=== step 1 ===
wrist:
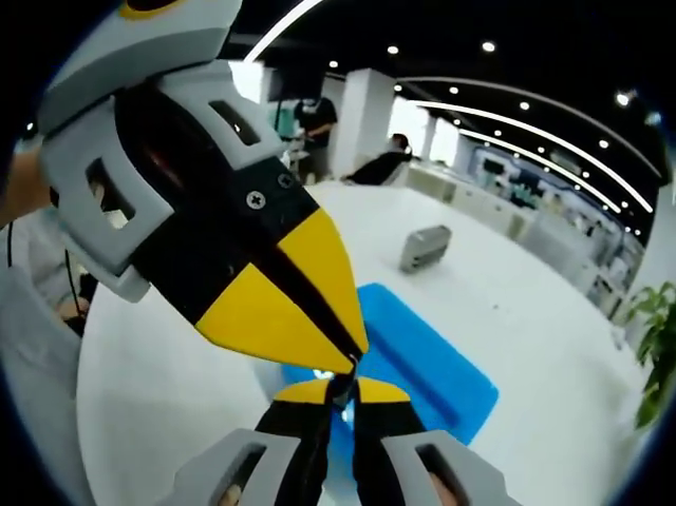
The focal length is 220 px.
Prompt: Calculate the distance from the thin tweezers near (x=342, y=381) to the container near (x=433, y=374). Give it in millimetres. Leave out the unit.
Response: 135

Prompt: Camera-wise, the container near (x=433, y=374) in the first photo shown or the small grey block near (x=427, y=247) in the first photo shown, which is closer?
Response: container

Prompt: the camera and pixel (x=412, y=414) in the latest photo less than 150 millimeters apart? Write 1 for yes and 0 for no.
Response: 1

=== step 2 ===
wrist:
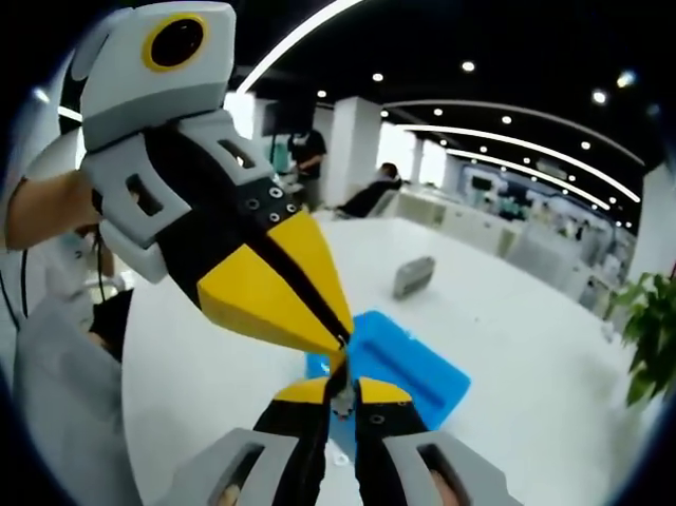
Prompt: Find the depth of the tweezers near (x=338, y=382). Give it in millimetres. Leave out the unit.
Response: 87

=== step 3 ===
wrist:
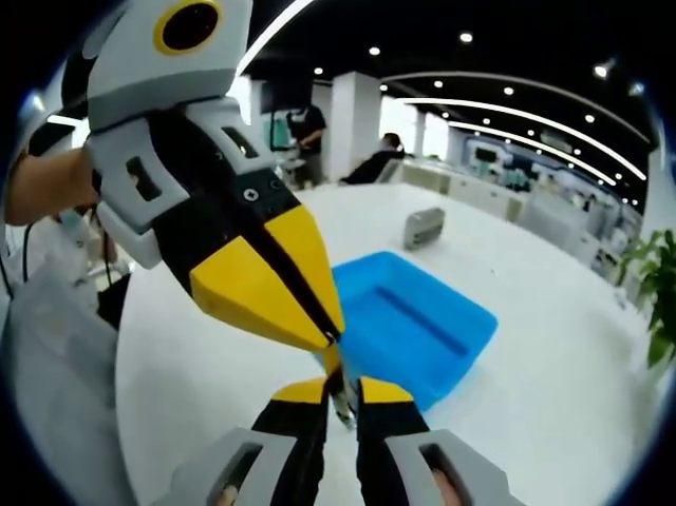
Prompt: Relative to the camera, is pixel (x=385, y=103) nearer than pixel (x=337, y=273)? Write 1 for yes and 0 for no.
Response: 0

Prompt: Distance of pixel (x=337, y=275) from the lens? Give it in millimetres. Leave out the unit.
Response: 249

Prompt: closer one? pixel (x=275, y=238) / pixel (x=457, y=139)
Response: pixel (x=275, y=238)

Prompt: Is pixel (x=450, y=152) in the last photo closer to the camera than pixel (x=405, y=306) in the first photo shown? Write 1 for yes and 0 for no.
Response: 0

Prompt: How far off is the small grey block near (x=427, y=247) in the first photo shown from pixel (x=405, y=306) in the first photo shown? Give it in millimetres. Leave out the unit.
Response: 174

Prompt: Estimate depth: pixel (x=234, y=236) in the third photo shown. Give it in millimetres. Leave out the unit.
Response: 64

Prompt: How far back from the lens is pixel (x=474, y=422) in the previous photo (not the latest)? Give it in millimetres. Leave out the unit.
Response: 192

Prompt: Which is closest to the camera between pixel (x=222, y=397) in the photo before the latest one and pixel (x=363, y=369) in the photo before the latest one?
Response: pixel (x=222, y=397) in the photo before the latest one

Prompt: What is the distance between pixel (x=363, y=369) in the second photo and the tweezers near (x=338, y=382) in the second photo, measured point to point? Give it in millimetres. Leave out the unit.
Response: 204

